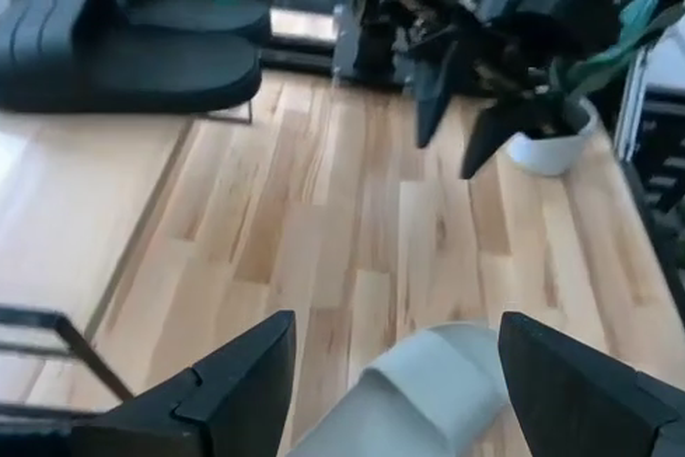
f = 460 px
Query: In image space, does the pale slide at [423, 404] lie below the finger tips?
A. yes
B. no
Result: A.
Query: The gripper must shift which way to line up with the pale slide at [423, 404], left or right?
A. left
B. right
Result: B.
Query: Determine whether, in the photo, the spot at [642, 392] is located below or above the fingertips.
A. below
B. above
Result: A.
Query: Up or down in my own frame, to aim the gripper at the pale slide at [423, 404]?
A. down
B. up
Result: A.
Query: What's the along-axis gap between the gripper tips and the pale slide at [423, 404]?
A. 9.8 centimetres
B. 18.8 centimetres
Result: B.
